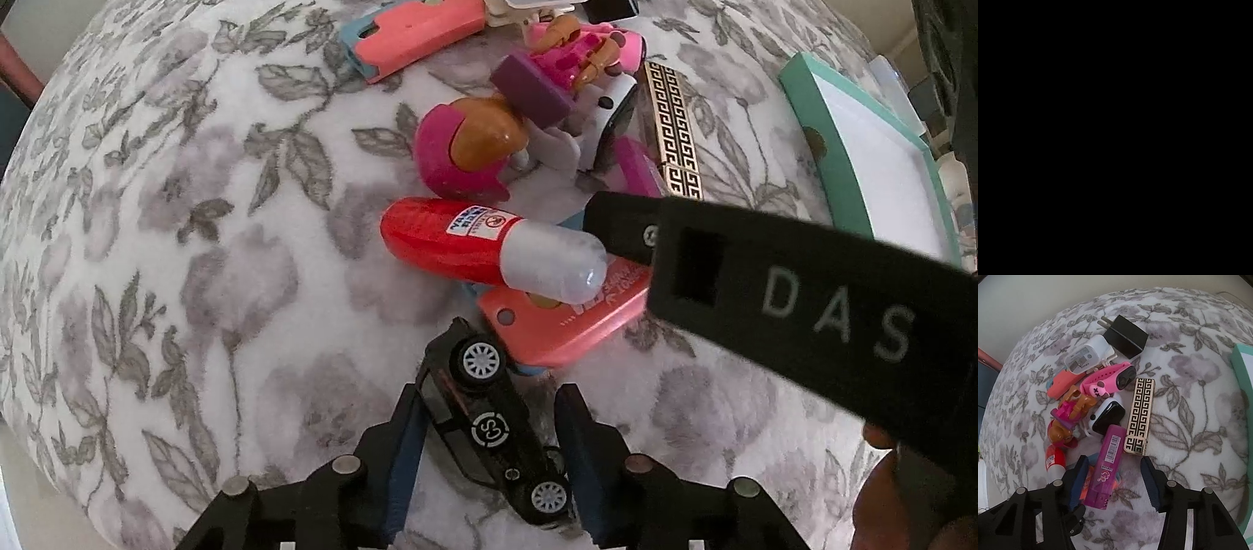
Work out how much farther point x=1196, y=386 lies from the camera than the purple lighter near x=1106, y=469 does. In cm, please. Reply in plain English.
About 2.6 centimeters further away.
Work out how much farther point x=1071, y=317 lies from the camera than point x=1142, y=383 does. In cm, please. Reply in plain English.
About 17.8 centimeters further away.
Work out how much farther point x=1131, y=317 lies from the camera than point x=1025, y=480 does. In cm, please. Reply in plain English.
About 3.4 centimeters further away.
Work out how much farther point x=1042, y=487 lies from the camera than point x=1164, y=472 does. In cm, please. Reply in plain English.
About 4.2 centimeters further away.
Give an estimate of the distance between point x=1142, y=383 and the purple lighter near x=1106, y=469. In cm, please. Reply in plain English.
That's roughly 9.4 centimeters.
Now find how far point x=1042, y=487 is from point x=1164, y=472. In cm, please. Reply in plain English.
17.6 centimeters
